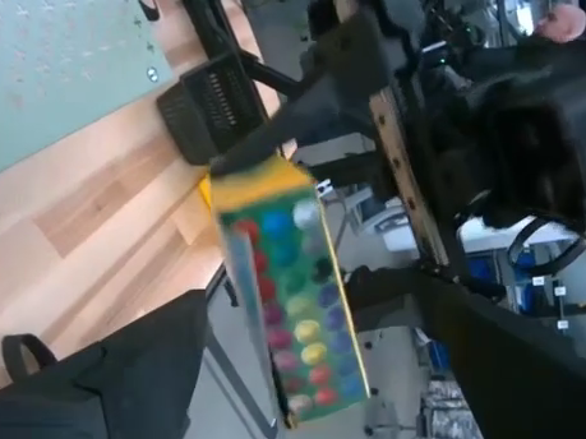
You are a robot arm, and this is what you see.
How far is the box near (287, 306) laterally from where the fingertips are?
left by 0.011m
